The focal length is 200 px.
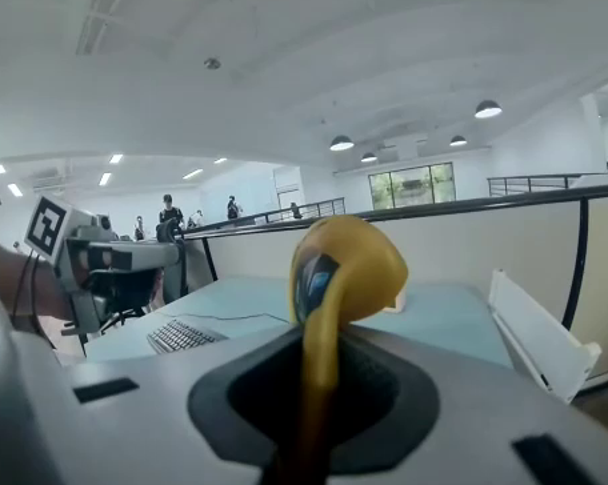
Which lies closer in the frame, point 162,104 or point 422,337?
point 422,337

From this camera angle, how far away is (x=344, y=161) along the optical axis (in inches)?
257.90

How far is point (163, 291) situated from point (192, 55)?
3.25 meters

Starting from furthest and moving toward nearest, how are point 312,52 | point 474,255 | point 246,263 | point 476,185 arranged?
point 476,185 > point 312,52 > point 246,263 > point 474,255

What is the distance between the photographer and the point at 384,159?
19.625 feet

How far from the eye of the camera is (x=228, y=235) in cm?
109.9

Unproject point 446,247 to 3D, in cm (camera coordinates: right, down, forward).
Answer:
(48.4, 2.5, 59.4)

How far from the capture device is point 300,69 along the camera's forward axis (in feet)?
9.60

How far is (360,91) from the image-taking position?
12.066 ft

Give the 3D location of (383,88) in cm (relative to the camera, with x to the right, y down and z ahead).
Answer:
(178.5, -350.7, 358.1)

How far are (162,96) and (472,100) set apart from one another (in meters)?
6.82

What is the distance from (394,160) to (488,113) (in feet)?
11.54

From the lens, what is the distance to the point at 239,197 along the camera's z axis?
5.92 meters

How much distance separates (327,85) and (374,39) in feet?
4.74

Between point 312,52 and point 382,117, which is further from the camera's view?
point 382,117

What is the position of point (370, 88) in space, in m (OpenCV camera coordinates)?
(1.456, -3.458, 3.591)

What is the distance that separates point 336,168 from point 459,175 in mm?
4111

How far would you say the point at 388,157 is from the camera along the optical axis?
590.4 centimetres

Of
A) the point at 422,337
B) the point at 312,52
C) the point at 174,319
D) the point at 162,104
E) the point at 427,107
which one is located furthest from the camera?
the point at 427,107

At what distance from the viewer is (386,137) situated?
18.723ft

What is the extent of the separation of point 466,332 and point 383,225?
429mm

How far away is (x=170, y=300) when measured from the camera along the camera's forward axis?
121.8 cm

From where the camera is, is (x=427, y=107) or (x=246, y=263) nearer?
(x=246, y=263)
